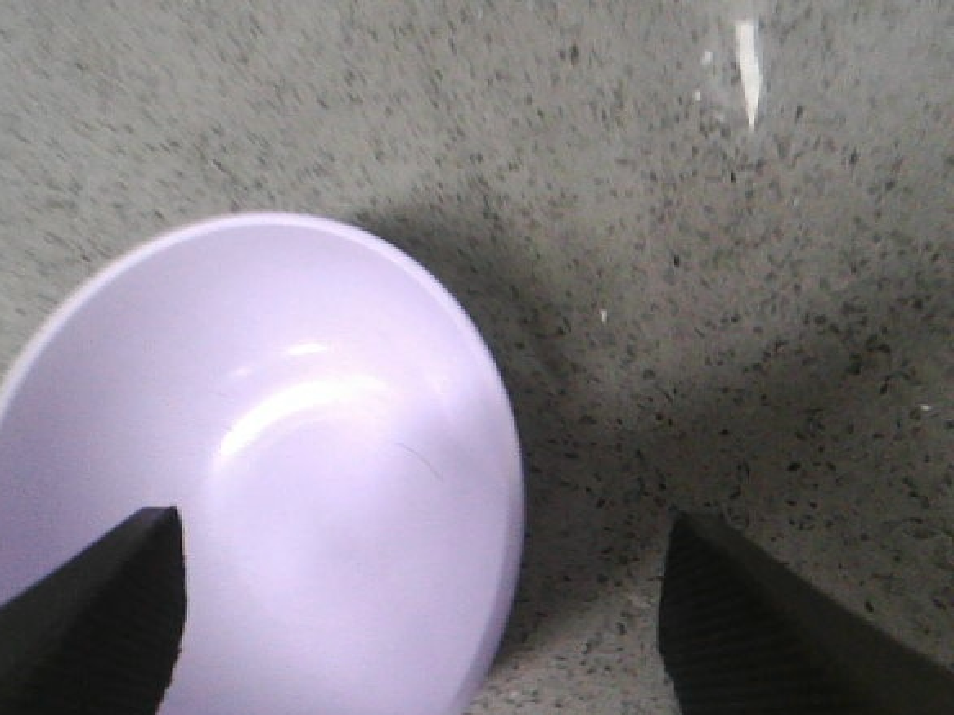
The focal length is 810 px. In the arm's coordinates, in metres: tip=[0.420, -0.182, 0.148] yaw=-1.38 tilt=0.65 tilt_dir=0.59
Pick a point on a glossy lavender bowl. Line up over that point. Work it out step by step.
Glossy lavender bowl: at (269, 375)
Going straight down, the gripper lands at: (509, 560)
Error right in the picture ≈ -0.062 m
Error up in the picture ≈ 0.045 m
Picture right, in the arm's axes = (cos(yaw), sin(yaw)) = (cos(-1.38), sin(-1.38)) = (0.190, -0.982)
Picture up, in the arm's axes = (-sin(yaw), cos(yaw)) = (0.982, 0.190)
Move = error right · picture right + error up · picture up = -0.062 · (0.190, -0.982) + 0.045 · (0.982, 0.190) = (0.032, 0.069) m
New position = tip + move = (0.420, -0.182) + (0.032, 0.069) = (0.452, -0.113) m
Distance to move = √(0.032² + 0.069²) = 0.076 m
Already lined up (within 0.02 m)? 0.076 ≥ 0.02, so no
